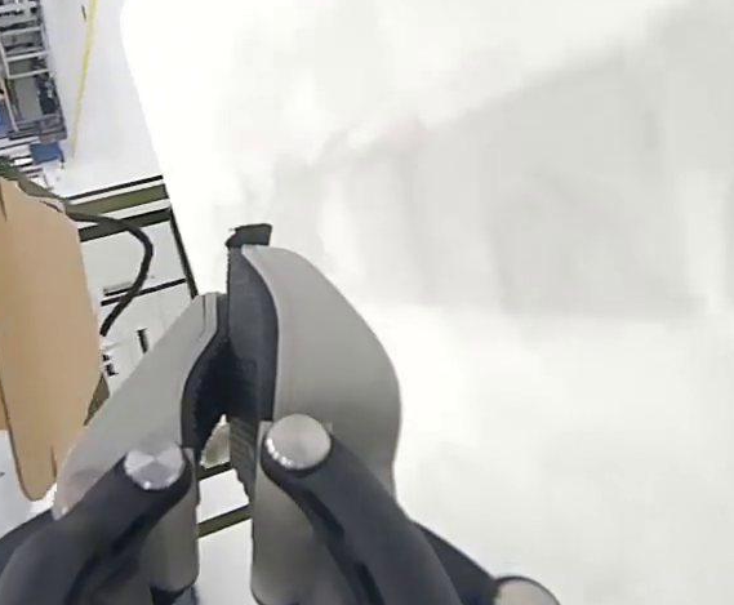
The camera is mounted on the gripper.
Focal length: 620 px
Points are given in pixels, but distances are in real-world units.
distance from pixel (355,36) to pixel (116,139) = 134 in.
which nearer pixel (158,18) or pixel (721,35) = Pixel (721,35).
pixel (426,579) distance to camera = 3 in.
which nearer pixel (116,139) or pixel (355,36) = Pixel (355,36).
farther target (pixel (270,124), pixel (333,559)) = Pixel (270,124).
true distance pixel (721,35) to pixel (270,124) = 12 in.
